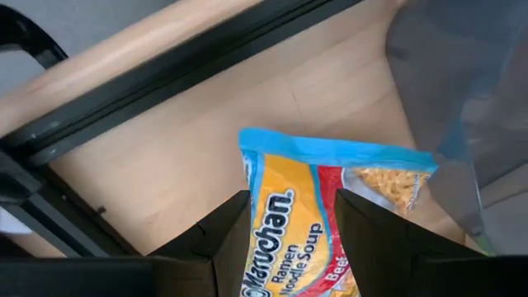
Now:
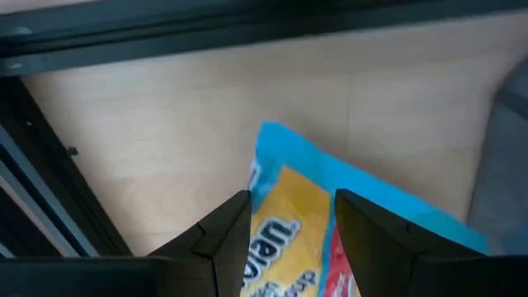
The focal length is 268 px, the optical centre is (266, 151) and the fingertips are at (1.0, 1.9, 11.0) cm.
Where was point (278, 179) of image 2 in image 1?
[266, 163]
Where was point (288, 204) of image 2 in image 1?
[279, 179]
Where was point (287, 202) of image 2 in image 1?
[278, 178]
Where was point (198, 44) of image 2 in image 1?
[174, 91]
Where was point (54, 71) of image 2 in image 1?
[76, 147]
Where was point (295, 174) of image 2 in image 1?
[277, 157]
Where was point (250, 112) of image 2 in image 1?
[228, 126]
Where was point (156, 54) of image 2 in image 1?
[144, 109]
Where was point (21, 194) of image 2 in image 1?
[68, 252]
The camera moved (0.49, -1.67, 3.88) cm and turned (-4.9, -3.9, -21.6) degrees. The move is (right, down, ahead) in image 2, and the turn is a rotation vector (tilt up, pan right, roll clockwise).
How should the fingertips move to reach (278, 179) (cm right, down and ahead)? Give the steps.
Match in image 1: (266, 163)
Lens distortion: small
Corrected for the turn = (266, 163) rotated by (4.9, 3.9, 21.6) degrees = (284, 143)
Shift in y = 143 - 179 = -36 px
Pixels from centre = 143 - 151 = -8 px
Depth = (focal length * move down - pixels from centre * move ahead) / shift = (268 * (-1.67) - (-8) * 3.88) / (-36) = (-447.56 - (-31.04)) / (-36) = -416.52 / (-36) = 11.6 cm
Right of the camera = (x - centre x) * depth / focal length = (278 - 266) * 11.6 / 268 = 0.5 cm
Down from the camera = (y - centre y) * depth / focal length = (179 - 151) * 11.6 / 268 = 1.2 cm
From the fingertips = (right, down, depth) - fingertips = (0.5, 1.2, 11.6) - (1.0, 1.9, 11.0) = (-0.5, -0.7, 0.6) cm
Between the fingers? maybe
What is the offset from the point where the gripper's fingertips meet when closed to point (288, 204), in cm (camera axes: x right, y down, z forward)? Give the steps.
Match in image 1: (279, 179)
Lens distortion: small
Corrected for the turn = (279, 179) rotated by (4.9, 3.9, 21.6) degrees = (290, 163)
Shift in y = 163 - 204 = -41 px
Pixels from centre = 163 - 151 = 12 px
Depth = (focal length * move down - pixels from centre * move ahead) / shift = (268 * (-1.67) - 12 * 3.88) / (-41) = (-447.56 - 46.56) / (-41) = -494.12 / (-41) = 12.1 cm
Right of the camera = (x - centre x) * depth / focal length = (288 - 266) * 12.1 / 268 = 1.0 cm
Down from the camera = (y - centre y) * depth / focal length = (204 - 151) * 12.1 / 268 = 2.4 cm
From the fingertips = (right, down, depth) - fingertips = (1.0, 2.4, 12.1) - (1.0, 1.9, 11.0) = (0.0, 0.5, 1.1) cm
Between the fingers? maybe
